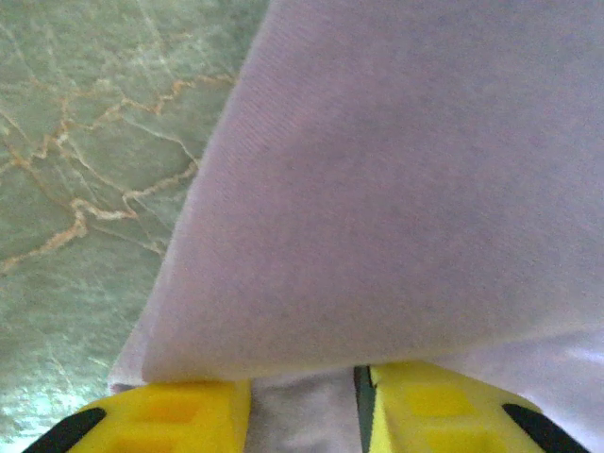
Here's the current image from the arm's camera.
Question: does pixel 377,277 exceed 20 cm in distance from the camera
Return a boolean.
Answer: false

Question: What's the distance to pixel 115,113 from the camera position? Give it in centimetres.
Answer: around 7.6 cm

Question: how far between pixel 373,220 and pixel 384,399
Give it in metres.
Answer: around 0.039 m

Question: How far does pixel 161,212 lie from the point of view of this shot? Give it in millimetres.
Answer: around 85 mm

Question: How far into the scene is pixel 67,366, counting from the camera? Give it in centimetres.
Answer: around 10.5 cm

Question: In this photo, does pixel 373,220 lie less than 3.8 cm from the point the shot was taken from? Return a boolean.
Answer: false

